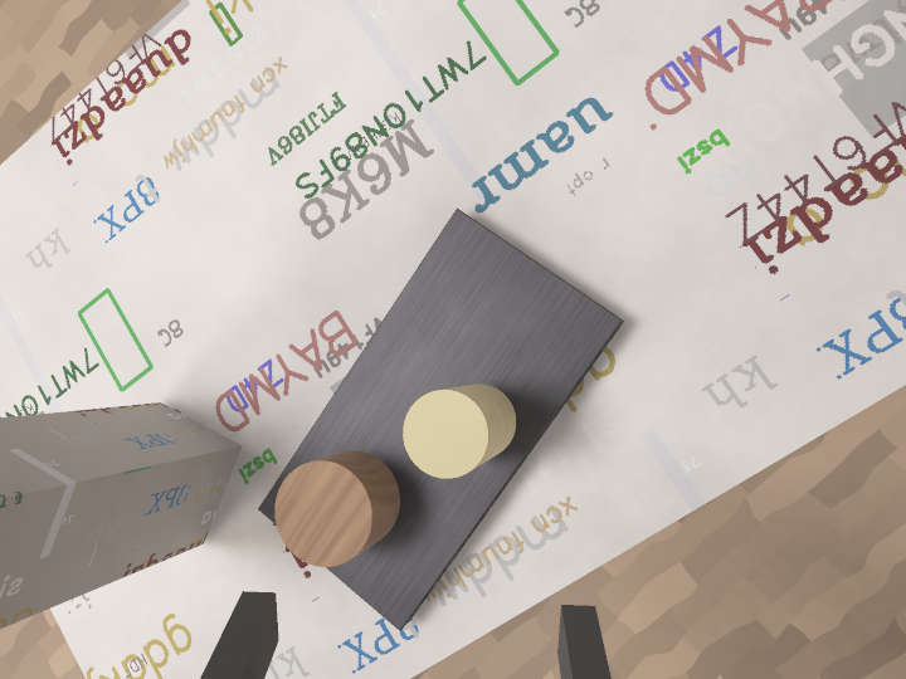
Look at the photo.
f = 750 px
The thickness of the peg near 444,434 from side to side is 3.2 cm.
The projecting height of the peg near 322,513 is 3.3 cm.
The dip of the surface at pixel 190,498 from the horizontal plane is 90 deg.
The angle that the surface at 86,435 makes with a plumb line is 0 deg.
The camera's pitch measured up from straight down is 15 deg.
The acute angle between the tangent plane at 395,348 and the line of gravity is 90 deg.
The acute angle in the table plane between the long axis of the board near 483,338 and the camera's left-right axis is 55 deg.
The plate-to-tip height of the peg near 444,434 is 5.3 cm.
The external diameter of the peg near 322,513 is 4.3 cm.
